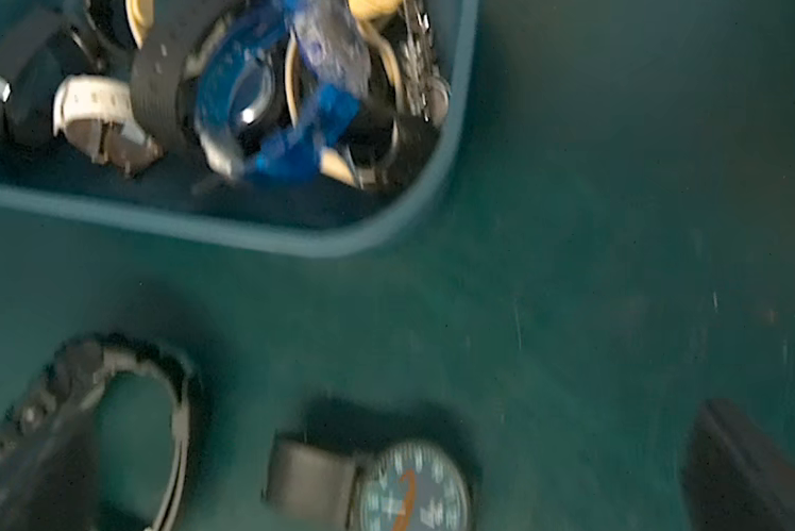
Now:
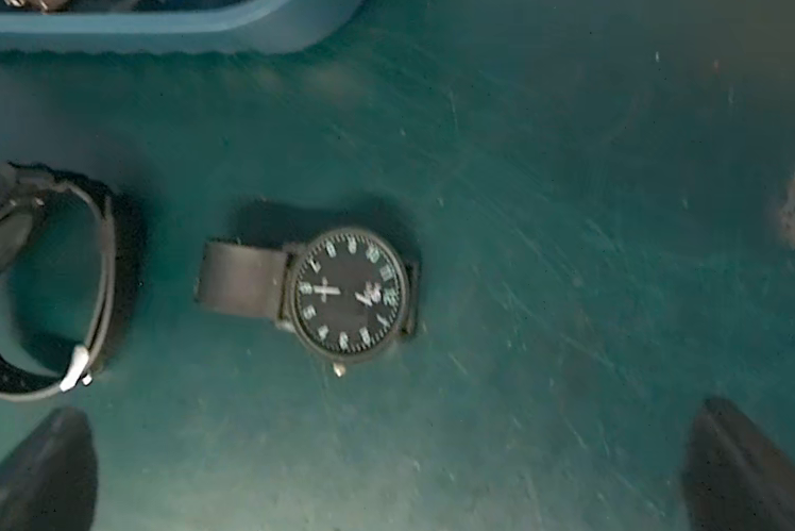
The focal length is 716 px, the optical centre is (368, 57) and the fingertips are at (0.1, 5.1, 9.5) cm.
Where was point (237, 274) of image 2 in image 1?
[307, 479]
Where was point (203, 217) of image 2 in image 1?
[270, 404]
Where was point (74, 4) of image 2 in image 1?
[158, 171]
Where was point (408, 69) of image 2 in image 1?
[475, 278]
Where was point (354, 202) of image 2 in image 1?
[419, 410]
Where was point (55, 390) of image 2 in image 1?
out of view
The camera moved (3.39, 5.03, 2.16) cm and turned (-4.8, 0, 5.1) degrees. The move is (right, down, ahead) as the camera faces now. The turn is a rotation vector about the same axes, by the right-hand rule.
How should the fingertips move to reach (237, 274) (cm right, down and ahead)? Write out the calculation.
In image 1: (307, 479)
Lens distortion: small, but non-square pixels can throw off triangulation
Depth: about 24.4 cm
Right of the camera: about -4.5 cm
Down from the camera: about 6.9 cm
Offset = (right, down, depth) - fingertips = (-4.5, 6.9, 24.4) - (0.1, 5.1, 9.5) = (-4.6, 1.8, 14.9) cm
Is that point where the fingertips would close? no
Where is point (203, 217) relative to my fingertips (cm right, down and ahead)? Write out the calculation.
In image 1: (270, 404)
Lens distortion: small, but non-square pixels can throw off triangulation
Depth: about 27.5 cm
Right of the camera: about -6.4 cm
Down from the camera: about 5.7 cm
Offset = (right, down, depth) - fingertips = (-6.4, 5.7, 27.5) - (0.1, 5.1, 9.5) = (-6.5, 0.6, 18.0) cm
Is that point where the fingertips would close? no
